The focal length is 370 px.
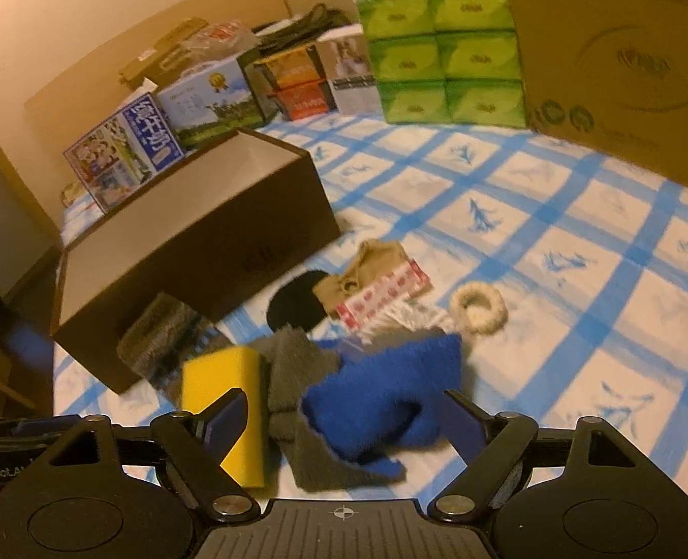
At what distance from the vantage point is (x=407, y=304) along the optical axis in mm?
309

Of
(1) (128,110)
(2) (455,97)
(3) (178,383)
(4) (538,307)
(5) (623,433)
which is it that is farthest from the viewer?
(1) (128,110)

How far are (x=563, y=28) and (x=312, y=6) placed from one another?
1540 mm

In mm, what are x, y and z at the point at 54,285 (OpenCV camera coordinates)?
(-2017, 7, 2083)

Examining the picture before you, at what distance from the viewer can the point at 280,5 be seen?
5.149 feet

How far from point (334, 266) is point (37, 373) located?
6.487 ft

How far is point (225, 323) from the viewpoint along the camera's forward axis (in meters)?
0.415

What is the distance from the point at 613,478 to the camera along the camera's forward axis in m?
0.053

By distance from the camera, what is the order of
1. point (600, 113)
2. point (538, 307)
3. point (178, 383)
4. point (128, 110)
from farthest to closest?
point (128, 110) → point (600, 113) → point (178, 383) → point (538, 307)

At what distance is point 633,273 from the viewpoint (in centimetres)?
28.7

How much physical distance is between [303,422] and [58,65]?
72.78 inches

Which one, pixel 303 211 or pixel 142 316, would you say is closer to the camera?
pixel 142 316

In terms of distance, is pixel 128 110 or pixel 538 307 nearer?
pixel 538 307

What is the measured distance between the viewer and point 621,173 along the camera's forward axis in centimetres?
38.2

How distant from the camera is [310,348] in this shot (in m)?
0.296

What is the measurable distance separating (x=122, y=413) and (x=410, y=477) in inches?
12.85

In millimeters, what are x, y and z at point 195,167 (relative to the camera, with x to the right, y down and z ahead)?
(-233, -179, 549)

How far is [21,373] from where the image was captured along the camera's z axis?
1.537m

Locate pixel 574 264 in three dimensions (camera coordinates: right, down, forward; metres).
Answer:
(0.224, -0.018, 0.321)

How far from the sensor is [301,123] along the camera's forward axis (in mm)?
819

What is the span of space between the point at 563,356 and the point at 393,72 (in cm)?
54.4

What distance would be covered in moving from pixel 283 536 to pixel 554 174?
19.63 inches
